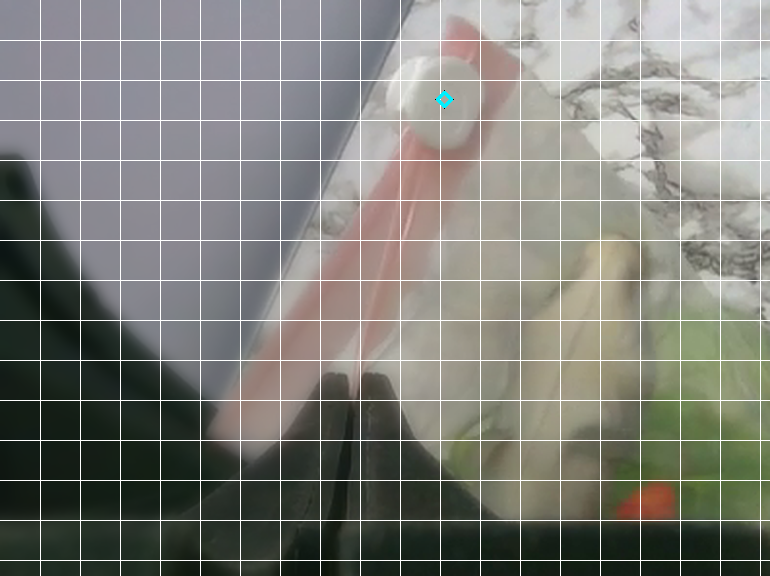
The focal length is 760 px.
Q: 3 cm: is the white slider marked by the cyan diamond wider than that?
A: Nope.
